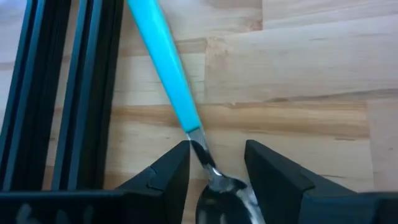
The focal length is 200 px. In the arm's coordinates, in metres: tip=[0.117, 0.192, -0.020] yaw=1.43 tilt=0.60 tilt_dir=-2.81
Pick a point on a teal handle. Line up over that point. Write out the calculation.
Teal handle: pixel (165, 68)
Going straight down, the gripper lands at: (219, 148)
Error right in the picture ≈ -0.021 m
Error up in the picture ≈ 0.039 m
Picture right, in the arm's axes = (cos(yaw), sin(yaw)) = (cos(1.43), sin(1.43)) = (0.140, 0.990)
Picture up, in the arm's axes = (-sin(yaw), cos(yaw)) = (-0.990, 0.140)
Move = error right · picture right + error up · picture up = -0.021 · (0.140, 0.990) + 0.039 · (-0.990, 0.140) = (-0.042, -0.015) m
New position = tip + move = (0.117, 0.192) + (-0.042, -0.015) = (0.075, 0.177) m
Distance to move = √((-0.042)² + (-0.015)²) = 0.045 m
Already lined up (within 0.02 m)? 0.045 ≥ 0.02, so no
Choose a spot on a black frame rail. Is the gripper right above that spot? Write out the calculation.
Black frame rail: pixel (83, 93)
Going straight down, the gripper lands at: (219, 148)
Error right in the picture ≈ -0.074 m
Error up in the picture ≈ 0.032 m
Picture right, in the arm's axes = (cos(yaw), sin(yaw)) = (cos(1.43), sin(1.43)) = (0.140, 0.990)
Picture up, in the arm's axes = (-sin(yaw), cos(yaw)) = (-0.990, 0.140)
Move = error right · picture right + error up · picture up = -0.074 · (0.140, 0.990) + 0.032 · (-0.990, 0.140) = (-0.042, -0.069) m
New position = tip + move = (0.117, 0.192) + (-0.042, -0.069) = (0.075, 0.123) m
Distance to move = √((-0.042)² + (-0.069)²) = 0.081 m
Lined up (within 0.02 m)? 0.081 ≥ 0.02, so no
